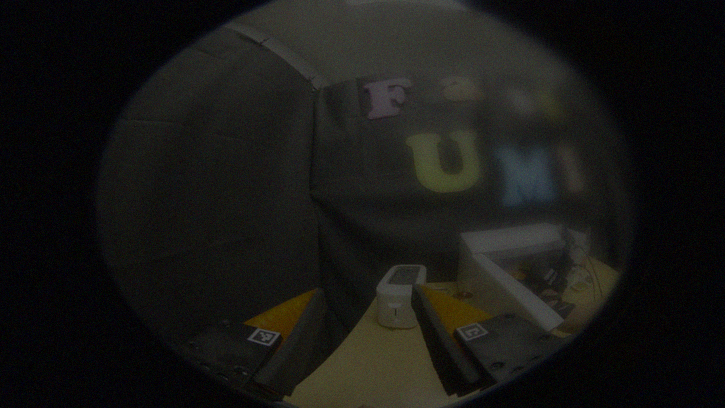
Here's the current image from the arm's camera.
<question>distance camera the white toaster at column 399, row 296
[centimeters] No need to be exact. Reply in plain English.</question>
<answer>Somewhere near 43 centimetres.</answer>
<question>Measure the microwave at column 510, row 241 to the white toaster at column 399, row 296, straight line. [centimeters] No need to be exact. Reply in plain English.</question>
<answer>Roughly 39 centimetres in a straight line.</answer>
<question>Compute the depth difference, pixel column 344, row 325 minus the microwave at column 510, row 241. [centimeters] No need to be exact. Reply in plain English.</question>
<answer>Something like 49 centimetres.</answer>
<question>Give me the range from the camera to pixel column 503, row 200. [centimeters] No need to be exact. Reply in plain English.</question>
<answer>Depth: 66 centimetres.</answer>
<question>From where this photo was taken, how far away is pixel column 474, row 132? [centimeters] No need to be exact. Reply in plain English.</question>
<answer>I'd say 72 centimetres.</answer>
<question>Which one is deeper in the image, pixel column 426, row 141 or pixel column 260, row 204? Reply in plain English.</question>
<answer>Pixel column 426, row 141 is deeper.</answer>
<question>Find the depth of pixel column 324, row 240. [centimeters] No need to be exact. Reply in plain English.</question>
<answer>It's 88 centimetres away.</answer>
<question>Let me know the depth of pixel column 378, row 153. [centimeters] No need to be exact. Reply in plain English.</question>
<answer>I'd say 85 centimetres.</answer>
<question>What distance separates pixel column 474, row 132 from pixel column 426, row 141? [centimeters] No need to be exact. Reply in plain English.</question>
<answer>Roughly 28 centimetres in a straight line.</answer>
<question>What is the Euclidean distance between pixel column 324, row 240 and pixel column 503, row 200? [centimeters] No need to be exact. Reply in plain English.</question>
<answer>Roughly 91 centimetres.</answer>
